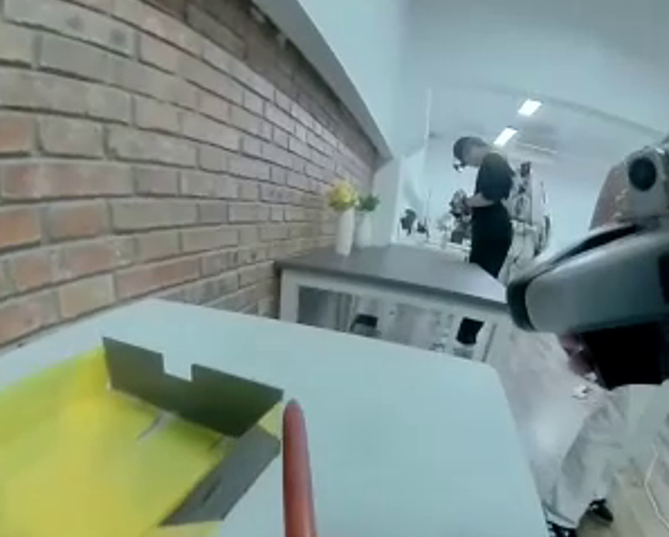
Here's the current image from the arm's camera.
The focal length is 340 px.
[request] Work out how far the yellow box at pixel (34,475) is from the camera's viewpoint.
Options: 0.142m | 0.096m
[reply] 0.142m
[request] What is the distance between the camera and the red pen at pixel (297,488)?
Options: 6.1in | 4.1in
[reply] 4.1in
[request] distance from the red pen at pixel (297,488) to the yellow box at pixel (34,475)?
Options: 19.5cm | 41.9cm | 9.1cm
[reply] 19.5cm
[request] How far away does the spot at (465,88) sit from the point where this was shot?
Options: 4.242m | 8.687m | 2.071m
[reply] 4.242m
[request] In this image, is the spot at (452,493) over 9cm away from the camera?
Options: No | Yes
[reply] Yes
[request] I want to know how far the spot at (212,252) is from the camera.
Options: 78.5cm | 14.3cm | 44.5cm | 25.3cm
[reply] 78.5cm
